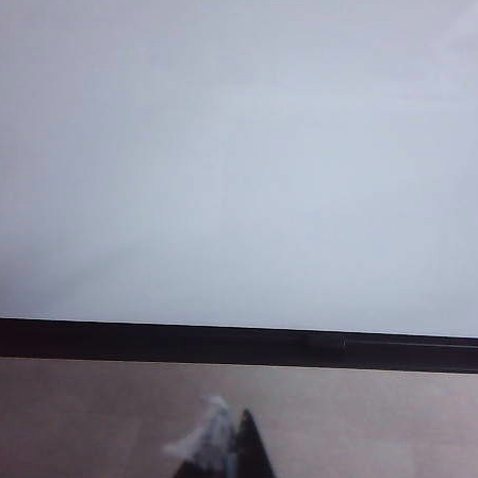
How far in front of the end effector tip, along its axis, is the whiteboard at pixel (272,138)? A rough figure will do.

Approximately 0.26 m

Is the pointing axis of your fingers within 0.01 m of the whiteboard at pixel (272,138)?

Nope

